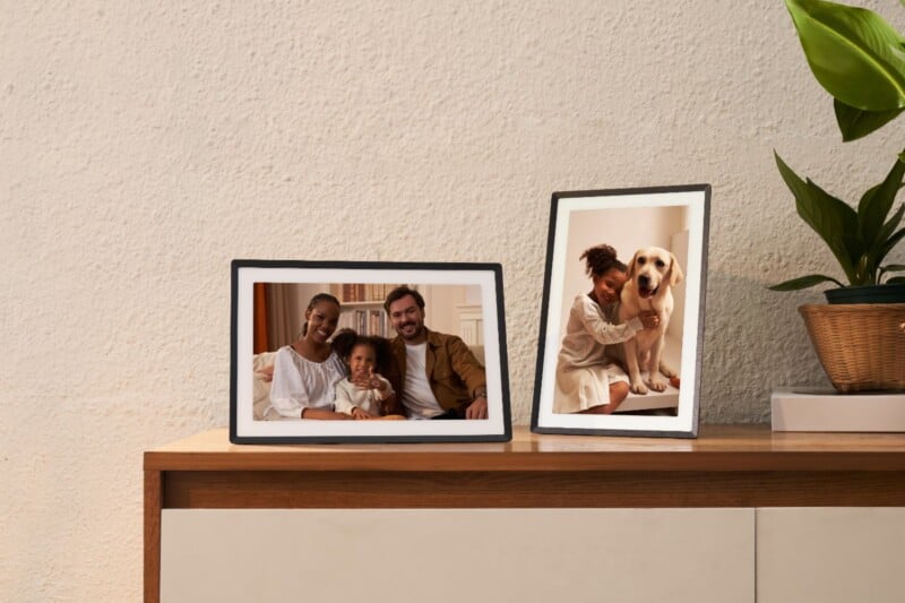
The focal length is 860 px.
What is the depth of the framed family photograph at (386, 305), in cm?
102.6
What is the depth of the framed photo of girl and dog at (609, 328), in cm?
107.8
